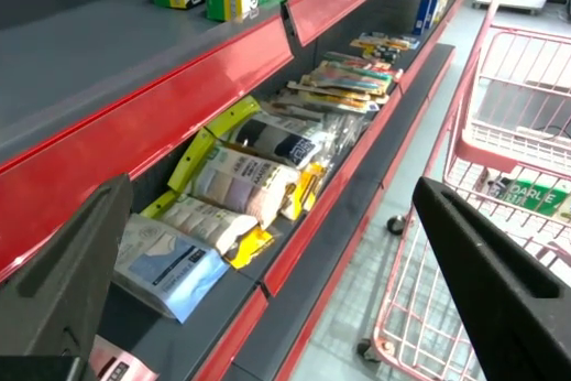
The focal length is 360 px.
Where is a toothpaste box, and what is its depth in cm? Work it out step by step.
Location: (168, 268)
Edge pixels: (148, 304), (183, 234)
Size in pixels = √((183 − 148)² + (304 − 234)²) = 78 px
Real size ≈ 12.6 cm
Depth = focal length × real size / size in pixels = 360 × 12.6 / 78 = 58.2 cm
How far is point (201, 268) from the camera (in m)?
0.57
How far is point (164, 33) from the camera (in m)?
0.25
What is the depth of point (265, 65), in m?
0.29
